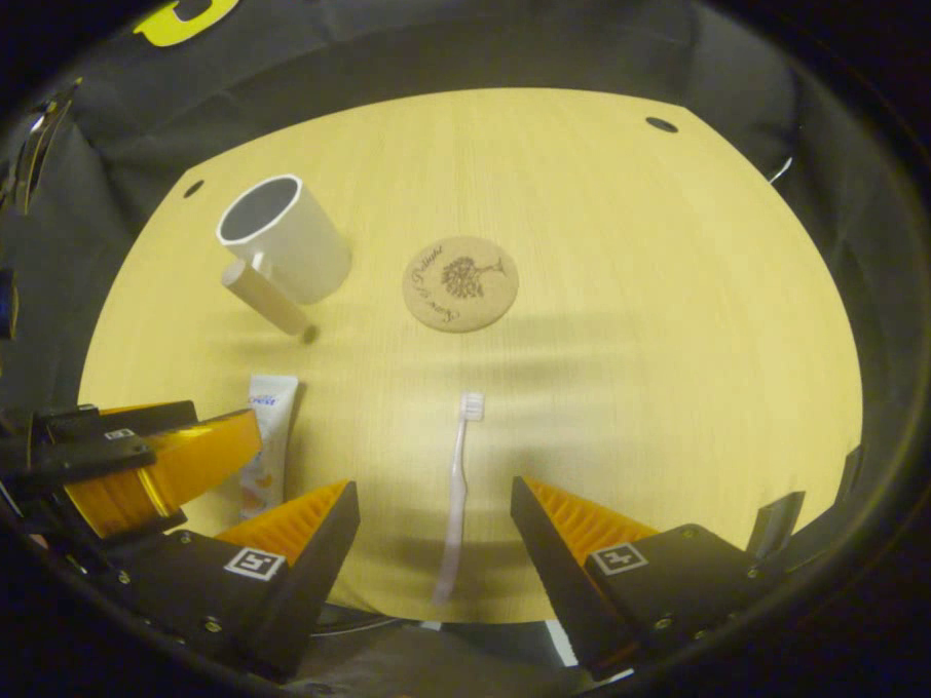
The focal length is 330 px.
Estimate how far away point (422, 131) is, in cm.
34.4
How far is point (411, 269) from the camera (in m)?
0.242
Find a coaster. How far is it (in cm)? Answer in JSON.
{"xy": [460, 275], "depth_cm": 23.3}
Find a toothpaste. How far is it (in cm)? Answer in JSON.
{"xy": [273, 388], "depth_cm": 20.2}
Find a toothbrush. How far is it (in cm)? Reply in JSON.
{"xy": [474, 401], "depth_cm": 19.8}
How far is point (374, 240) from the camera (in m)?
0.267
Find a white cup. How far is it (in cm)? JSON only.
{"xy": [277, 232], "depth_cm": 17.2}
